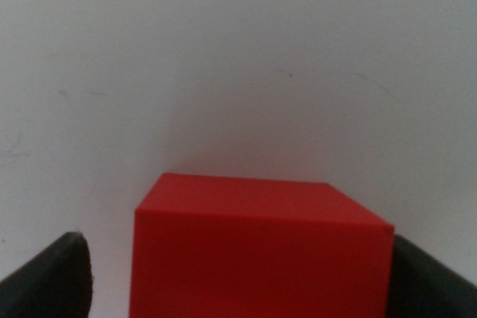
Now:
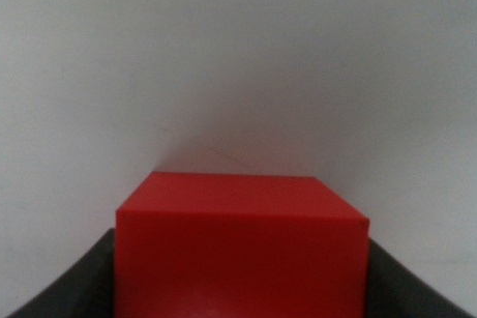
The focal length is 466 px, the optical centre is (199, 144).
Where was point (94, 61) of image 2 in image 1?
out of view
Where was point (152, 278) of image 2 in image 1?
moved
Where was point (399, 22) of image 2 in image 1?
out of view
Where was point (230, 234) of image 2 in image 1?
moved
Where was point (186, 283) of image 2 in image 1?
moved
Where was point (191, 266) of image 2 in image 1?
moved
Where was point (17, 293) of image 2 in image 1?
out of view
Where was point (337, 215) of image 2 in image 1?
on the gripper
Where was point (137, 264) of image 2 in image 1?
moved
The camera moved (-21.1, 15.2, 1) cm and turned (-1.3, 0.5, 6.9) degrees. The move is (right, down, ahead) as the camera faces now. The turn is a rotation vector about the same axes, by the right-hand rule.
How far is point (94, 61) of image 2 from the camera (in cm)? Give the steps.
Match in image 1: out of view, so can't triangulate
Depth: about 13.2 cm
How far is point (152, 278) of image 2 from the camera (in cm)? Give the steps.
Match in image 1: it moved, so can't triangulate
Depth: about 9.4 cm
